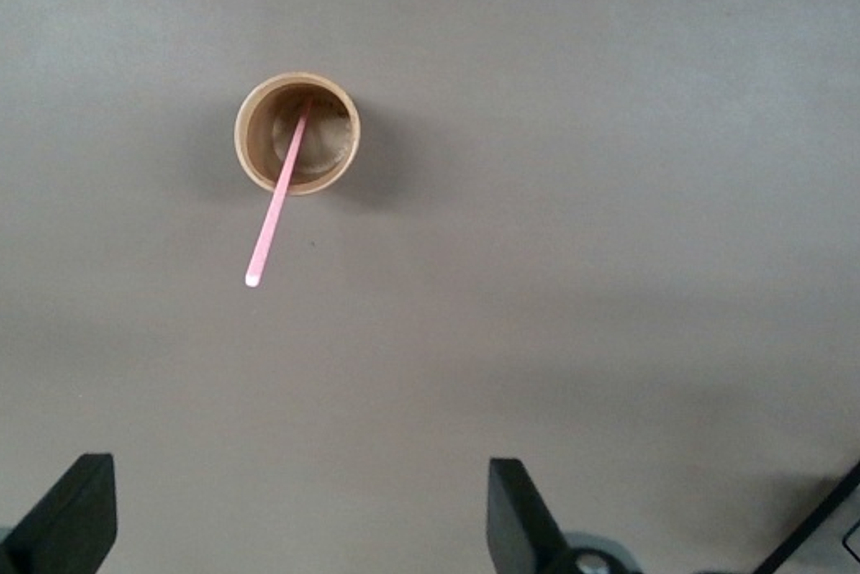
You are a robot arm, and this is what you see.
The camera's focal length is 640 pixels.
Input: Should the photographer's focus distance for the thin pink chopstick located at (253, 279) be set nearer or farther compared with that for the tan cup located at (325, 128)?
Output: Nearer.
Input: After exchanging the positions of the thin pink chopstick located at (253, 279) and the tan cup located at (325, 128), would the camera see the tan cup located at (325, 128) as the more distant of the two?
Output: No.
